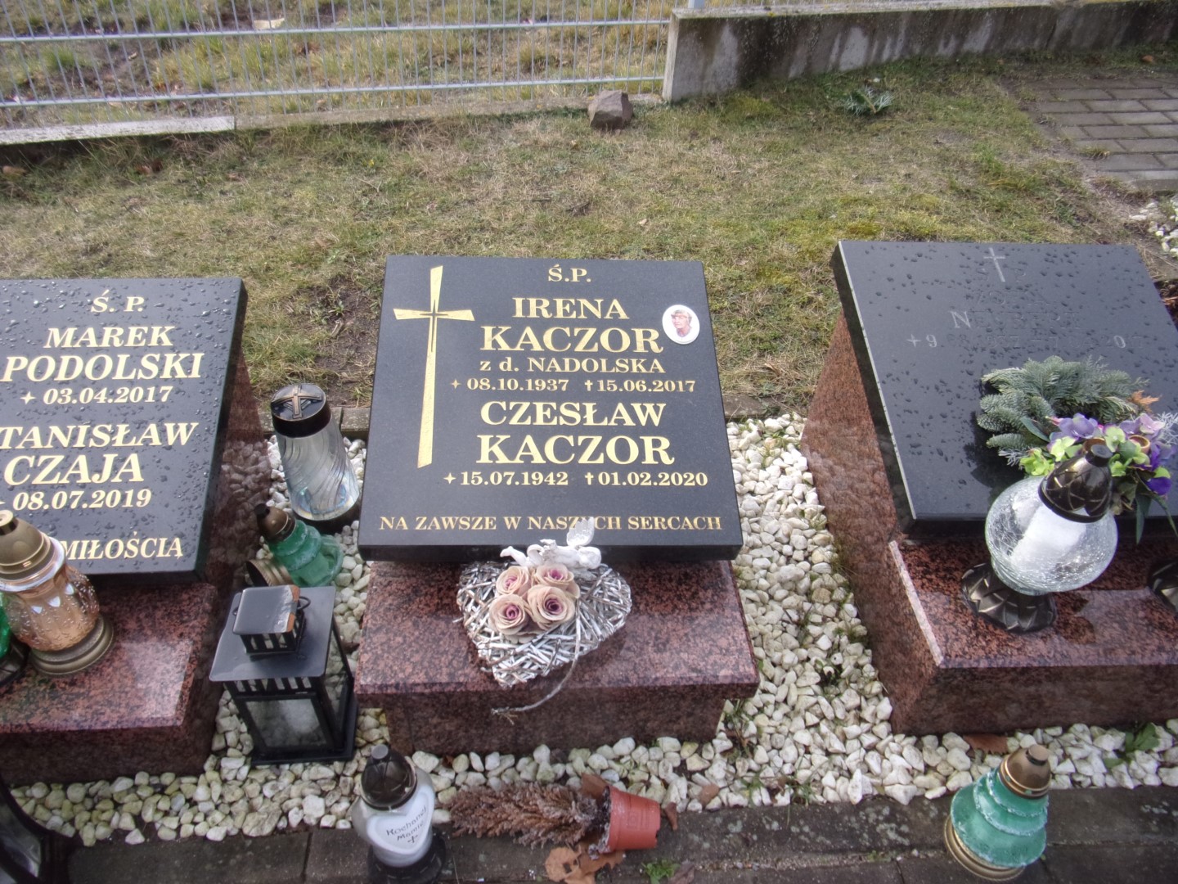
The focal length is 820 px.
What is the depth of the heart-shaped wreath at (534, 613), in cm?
124.7
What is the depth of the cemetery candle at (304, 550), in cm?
157.9
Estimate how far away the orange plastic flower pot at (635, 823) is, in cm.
125.1
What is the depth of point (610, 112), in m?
2.853
